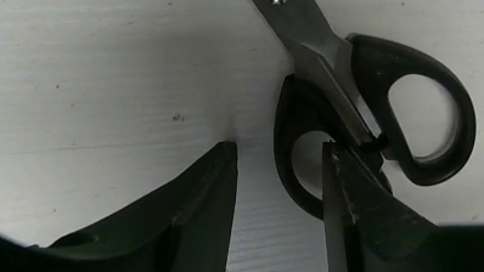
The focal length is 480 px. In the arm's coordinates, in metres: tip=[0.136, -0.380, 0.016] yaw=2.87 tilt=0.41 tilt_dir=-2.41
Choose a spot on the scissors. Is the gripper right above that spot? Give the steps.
Scissors: pixel (337, 72)
Going straight down, the gripper lands at: (277, 151)
Gap right in the picture ≈ 0.019 m
Gap up in the picture ≈ 0.026 m
Picture right, in the arm's axes = (cos(yaw), sin(yaw)) = (cos(2.87), sin(2.87)) = (-0.963, 0.268)
Picture up, in the arm's axes = (-sin(yaw), cos(yaw)) = (-0.268, -0.963)
Move = gap right × picture right + gap up × picture up = 0.019 × (-0.963, 0.268) + 0.026 × (-0.268, -0.963) = (-0.025, -0.020) m
Target = tip + move = (0.136, -0.380) + (-0.025, -0.020) = (0.111, -0.400) m
Distance to move = √((-0.025)² + (-0.020)²) = 0.032 m
Lined up (within 0.02 m)? 0.032 ≥ 0.02, so no
